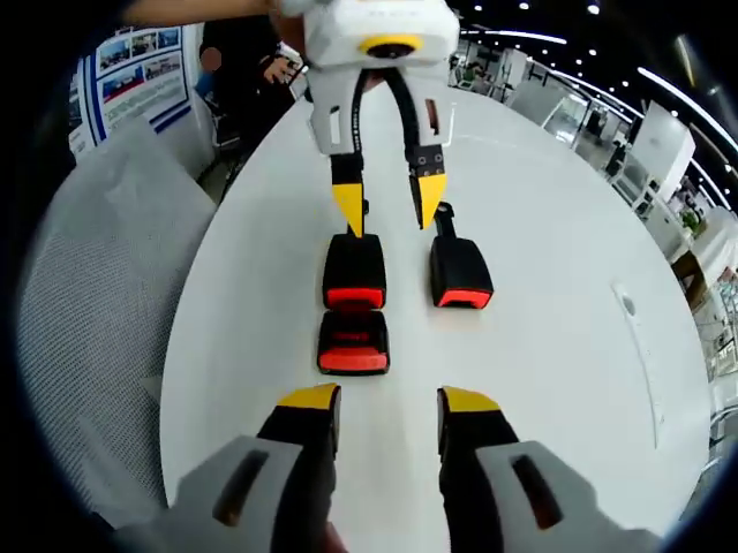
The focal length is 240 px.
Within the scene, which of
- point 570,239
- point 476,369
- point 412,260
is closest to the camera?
point 476,369

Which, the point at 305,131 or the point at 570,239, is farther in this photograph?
the point at 305,131

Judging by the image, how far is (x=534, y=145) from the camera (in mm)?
570

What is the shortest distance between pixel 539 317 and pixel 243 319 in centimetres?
28.3

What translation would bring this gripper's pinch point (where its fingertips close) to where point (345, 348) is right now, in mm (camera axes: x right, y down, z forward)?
(-25, -18, 28)

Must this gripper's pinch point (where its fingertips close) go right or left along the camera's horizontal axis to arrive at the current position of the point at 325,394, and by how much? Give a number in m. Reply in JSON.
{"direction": "left", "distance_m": 0.026}

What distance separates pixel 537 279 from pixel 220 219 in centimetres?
39.9

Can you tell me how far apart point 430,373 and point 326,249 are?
0.15 m

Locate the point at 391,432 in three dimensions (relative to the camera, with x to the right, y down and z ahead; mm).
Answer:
(10, 106, 147)

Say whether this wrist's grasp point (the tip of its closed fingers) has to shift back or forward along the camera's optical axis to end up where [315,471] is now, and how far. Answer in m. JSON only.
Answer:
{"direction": "back", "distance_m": 0.072}

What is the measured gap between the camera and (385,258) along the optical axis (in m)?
0.24

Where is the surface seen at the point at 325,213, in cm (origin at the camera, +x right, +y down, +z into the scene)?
(-6.1, -8.0, 27.5)

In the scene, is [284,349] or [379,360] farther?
[284,349]

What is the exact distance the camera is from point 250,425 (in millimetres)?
139

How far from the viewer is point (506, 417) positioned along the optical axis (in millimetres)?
153

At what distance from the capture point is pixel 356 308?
185 millimetres

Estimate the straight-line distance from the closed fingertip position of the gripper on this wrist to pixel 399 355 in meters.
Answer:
0.06

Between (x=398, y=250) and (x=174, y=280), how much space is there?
0.861 feet

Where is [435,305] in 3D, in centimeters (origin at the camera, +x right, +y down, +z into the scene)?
(5.1, 2.1, 21.0)

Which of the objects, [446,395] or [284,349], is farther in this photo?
[284,349]

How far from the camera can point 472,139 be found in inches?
18.96

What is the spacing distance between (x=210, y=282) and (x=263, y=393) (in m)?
0.13

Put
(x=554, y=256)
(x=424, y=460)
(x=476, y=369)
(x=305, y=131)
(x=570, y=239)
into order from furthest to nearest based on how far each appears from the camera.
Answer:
(x=305, y=131) → (x=570, y=239) → (x=554, y=256) → (x=476, y=369) → (x=424, y=460)

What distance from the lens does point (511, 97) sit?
1068 millimetres

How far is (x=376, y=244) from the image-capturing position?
213 millimetres

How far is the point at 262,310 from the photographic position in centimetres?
19.6

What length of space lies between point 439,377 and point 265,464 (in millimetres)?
150
